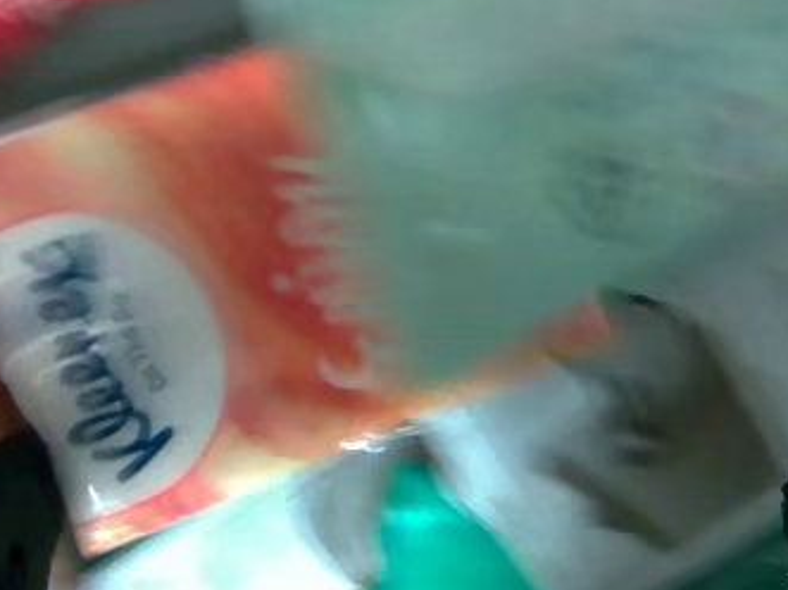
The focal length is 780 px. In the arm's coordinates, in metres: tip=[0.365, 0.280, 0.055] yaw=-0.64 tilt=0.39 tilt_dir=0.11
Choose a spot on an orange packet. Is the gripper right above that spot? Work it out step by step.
Orange packet: pixel (136, 224)
Spot straight below the gripper: (399, 439)
Error right in the picture ≈ -0.032 m
Error up in the picture ≈ 0.031 m
Picture right, in the arm's axes = (cos(yaw), sin(yaw)) = (cos(-0.64), sin(-0.64)) = (0.802, -0.597)
Picture up, in the arm's axes = (-sin(yaw), cos(yaw)) = (0.597, 0.802)
Move = error right × picture right + error up × picture up = -0.032 × (0.802, -0.597) + 0.031 × (0.597, 0.802) = (-0.007, 0.044) m
Goal = tip + move = (0.365, 0.280) + (-0.007, 0.044) = (0.358, 0.324) m
Distance to move = √((-0.007)² + 0.044²) = 0.045 m
Lined up (within 0.02 m)? 0.045 ≥ 0.02, so no
